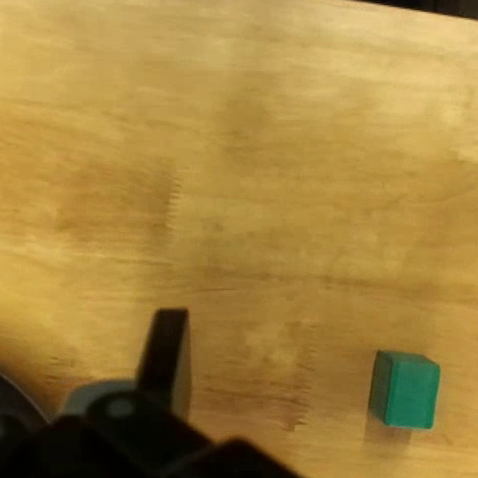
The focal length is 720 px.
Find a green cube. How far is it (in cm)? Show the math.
Position in the image: (407, 388)
Endpoints: (399, 427), (409, 353)
Size in the image = √((409 - 399)² + (427 - 353)²) = 75 px
Physical size ≈ 3.7 cm
Depth = focal length · physical size / size in the image = 720 · 3.7 / 75 = 35.5 cm
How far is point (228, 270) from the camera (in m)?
0.382
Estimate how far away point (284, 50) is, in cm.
37.7
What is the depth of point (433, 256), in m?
0.386
